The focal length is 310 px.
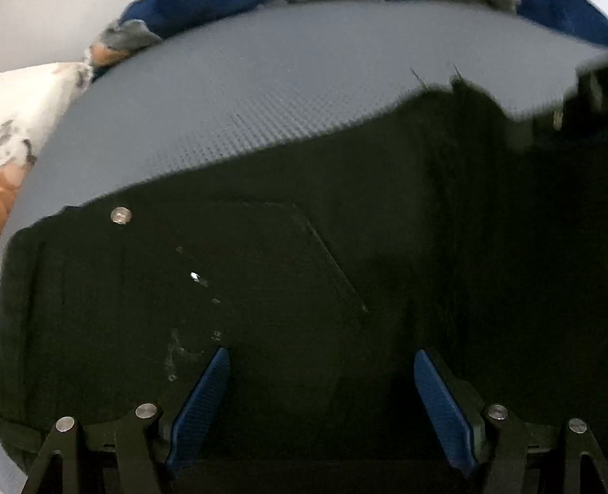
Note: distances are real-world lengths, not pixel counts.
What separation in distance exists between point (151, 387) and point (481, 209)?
172 millimetres

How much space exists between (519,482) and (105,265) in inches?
7.13

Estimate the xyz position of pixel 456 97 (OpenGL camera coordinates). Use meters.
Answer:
(0.091, 0.093, -0.153)

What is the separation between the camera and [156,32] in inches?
13.34

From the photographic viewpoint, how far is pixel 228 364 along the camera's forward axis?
111 mm

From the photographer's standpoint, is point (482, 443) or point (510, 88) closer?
point (482, 443)

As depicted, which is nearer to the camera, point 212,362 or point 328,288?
point 212,362

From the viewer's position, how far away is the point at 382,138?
0.502ft

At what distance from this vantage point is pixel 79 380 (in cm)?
11.1

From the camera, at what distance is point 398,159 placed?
0.475 ft

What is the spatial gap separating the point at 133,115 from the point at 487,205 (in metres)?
0.32

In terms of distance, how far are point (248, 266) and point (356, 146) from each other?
83 millimetres

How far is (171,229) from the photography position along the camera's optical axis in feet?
0.46

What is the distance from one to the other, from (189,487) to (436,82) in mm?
292

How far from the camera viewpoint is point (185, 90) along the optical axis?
0.831 feet

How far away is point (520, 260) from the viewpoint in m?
0.11

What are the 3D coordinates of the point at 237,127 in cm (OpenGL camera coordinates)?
(-4.8, 8.6, -20.5)

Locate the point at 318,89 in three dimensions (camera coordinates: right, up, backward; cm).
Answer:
(1.0, 11.9, -20.9)

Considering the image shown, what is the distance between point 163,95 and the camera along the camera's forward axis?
0.26 meters

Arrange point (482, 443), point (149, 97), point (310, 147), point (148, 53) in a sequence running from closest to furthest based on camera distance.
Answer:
point (482, 443) < point (310, 147) < point (149, 97) < point (148, 53)

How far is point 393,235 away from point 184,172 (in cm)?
12.0

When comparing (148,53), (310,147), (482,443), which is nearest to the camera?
(482,443)

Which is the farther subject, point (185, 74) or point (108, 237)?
point (185, 74)
